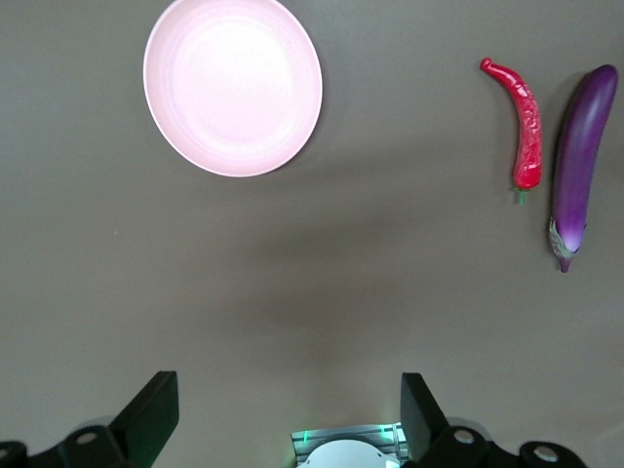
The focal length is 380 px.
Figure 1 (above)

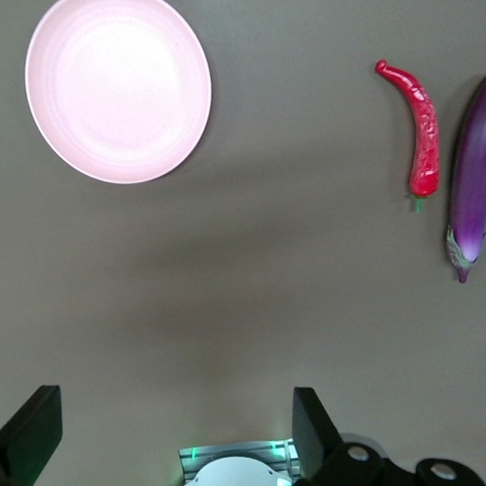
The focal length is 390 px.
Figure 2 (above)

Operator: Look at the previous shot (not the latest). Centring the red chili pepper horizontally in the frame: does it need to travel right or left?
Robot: left
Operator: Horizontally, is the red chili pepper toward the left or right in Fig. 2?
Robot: right
